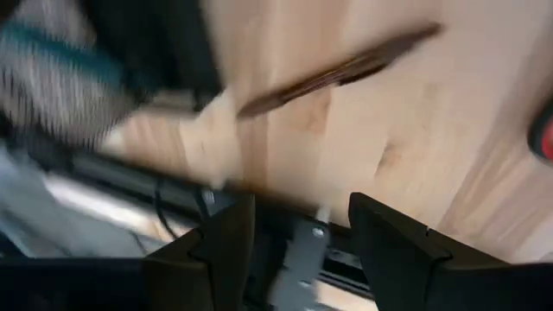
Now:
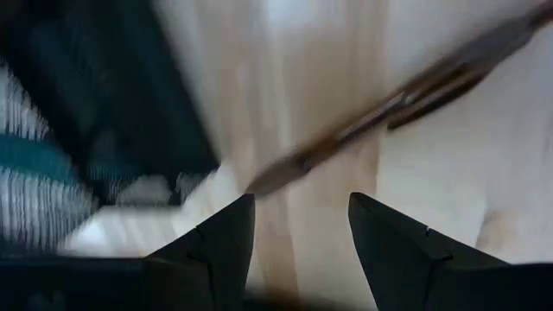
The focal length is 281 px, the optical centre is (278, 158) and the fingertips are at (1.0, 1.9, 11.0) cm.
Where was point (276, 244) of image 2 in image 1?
[256, 149]
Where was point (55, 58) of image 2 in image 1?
out of view
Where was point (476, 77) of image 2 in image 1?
[385, 63]
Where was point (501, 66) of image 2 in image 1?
[398, 60]
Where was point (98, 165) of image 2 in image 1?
[142, 77]
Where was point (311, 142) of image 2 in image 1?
[289, 83]
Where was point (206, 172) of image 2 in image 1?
[214, 94]
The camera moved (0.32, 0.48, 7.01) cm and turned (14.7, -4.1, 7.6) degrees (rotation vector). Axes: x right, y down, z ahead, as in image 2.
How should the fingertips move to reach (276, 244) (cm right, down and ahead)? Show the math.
In image 1: (256, 149)
Lens distortion: small
Corrected for the turn = (256, 149) rotated by (-14.7, 4.1, -7.6) degrees = (280, 224)
Disparity in y = 224 - 244 = -20 px
Pixels from centre = 224 - 158 = 66 px
Depth = (focal length × move down - pixels from centre × move ahead) / disparity = (281 × 0.48 - 66 × 7.01) / (-20) = (134.88 - 462.66) / (-20) = -327.78 / (-20) = 16.4 cm
Right of the camera = (x - centre x) × depth / focal length = (276 - 278) × 16.4 / 281 = -0.1 cm
Down from the camera = (y - centre y) × depth / focal length = (244 - 158) × 16.4 / 281 = 5.0 cm
From the fingertips = (right, down, depth) - fingertips = (-0.1, 5.0, 16.4) - (1.0, 1.9, 11.0) = (-1.1, 3.1, 5.4) cm
Between the fingers? no
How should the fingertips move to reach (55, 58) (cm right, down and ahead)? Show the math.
In image 1: out of view, so can't triangulate
Depth by eye ≈ 13.7 cm
Right of the camera = (x - centre x) × depth / focal length = (55 - 278) × 13.7 / 281 = -10.9 cm
Down from the camera = (y - centre y) × depth / focal length = (58 - 158) × 13.7 / 281 = -4.9 cm
From the fingertips = (right, down, depth) - fingertips = (-10.9, -4.9, 13.7) - (1.0, 1.9, 11.0) = (-11.9, -6.8, 2.7) cm
Between the fingers? no
